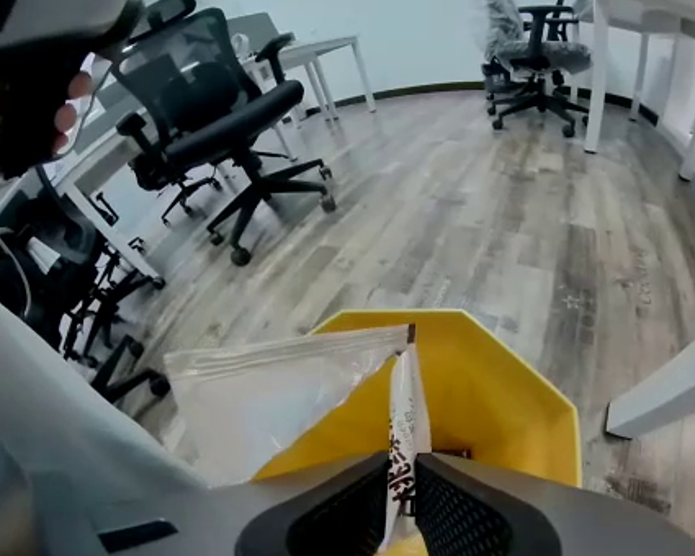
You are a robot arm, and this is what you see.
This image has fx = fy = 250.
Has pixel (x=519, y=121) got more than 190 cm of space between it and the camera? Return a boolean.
false
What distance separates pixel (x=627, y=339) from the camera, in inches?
10.7 in
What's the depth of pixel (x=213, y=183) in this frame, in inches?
91.3 in
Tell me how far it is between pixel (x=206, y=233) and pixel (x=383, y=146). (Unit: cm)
111.2 cm
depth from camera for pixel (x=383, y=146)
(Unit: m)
1.396 m
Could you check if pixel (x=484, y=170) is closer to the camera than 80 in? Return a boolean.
true
